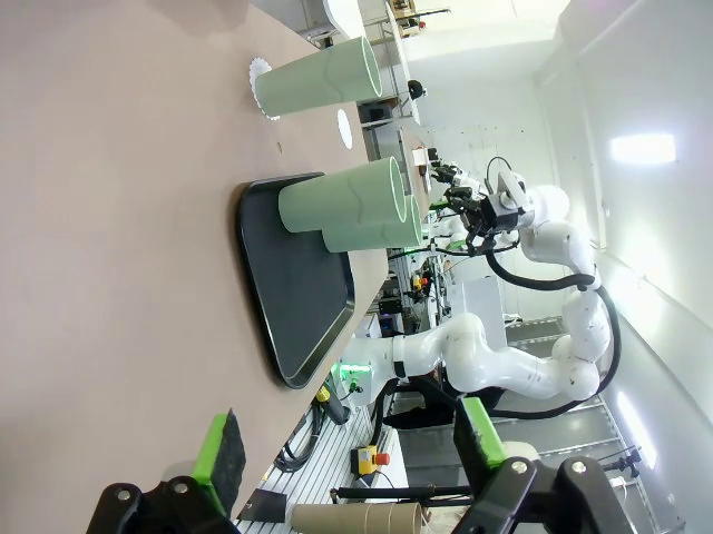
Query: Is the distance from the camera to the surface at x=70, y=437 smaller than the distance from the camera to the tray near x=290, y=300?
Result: Yes
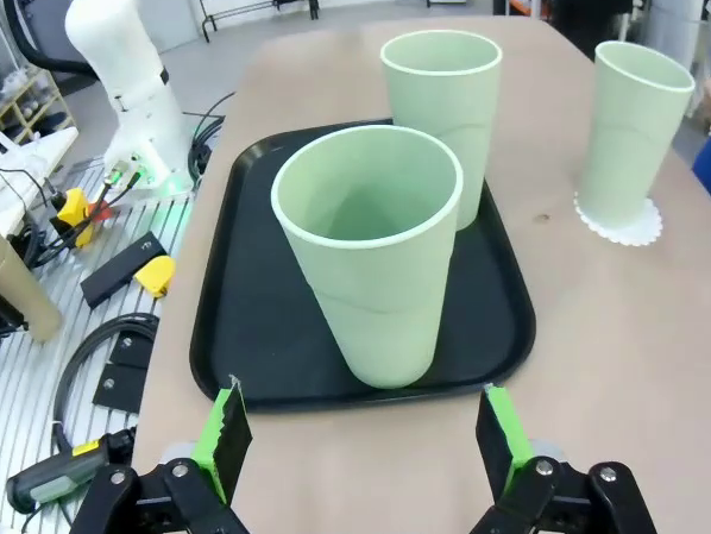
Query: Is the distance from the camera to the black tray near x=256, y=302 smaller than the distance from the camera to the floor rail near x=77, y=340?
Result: Yes
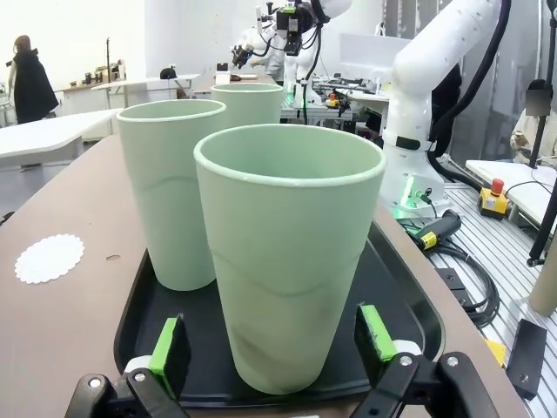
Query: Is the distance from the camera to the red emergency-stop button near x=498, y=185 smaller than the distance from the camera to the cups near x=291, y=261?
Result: No
